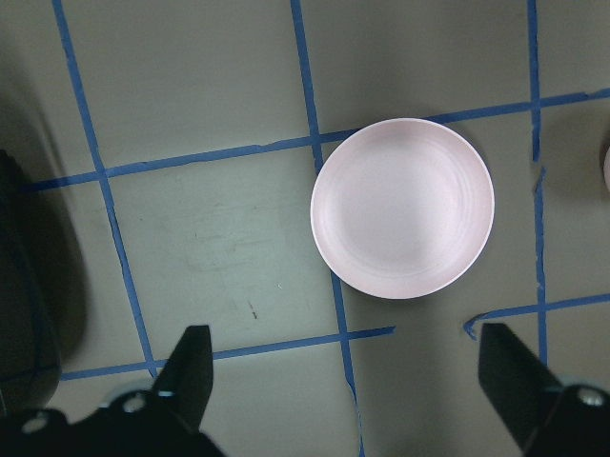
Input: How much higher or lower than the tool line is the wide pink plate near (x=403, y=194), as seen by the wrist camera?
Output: 0.4 centimetres up
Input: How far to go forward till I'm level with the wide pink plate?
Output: 34.3 centimetres
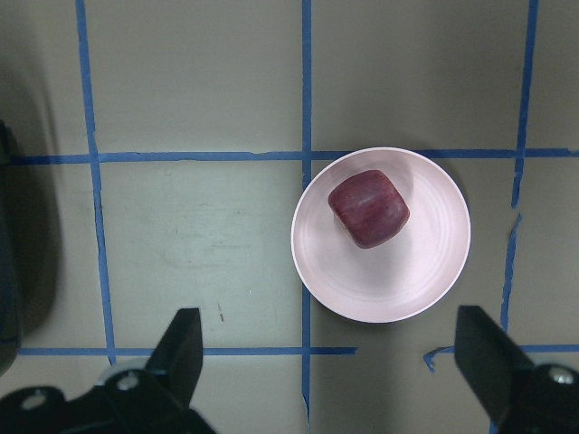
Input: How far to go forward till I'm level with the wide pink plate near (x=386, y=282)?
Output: 32.0 centimetres
